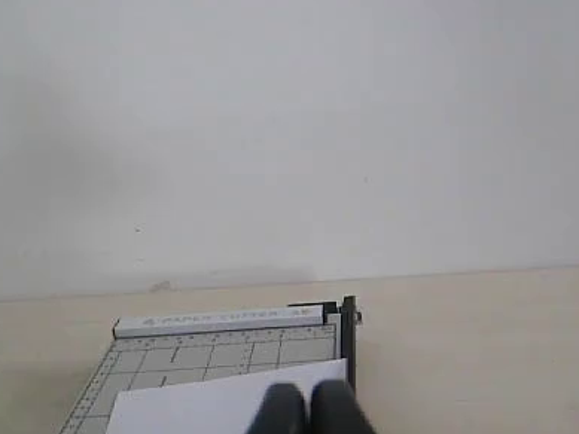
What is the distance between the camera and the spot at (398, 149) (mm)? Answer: 654
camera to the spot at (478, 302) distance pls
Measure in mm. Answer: 640
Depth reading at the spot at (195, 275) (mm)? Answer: 717
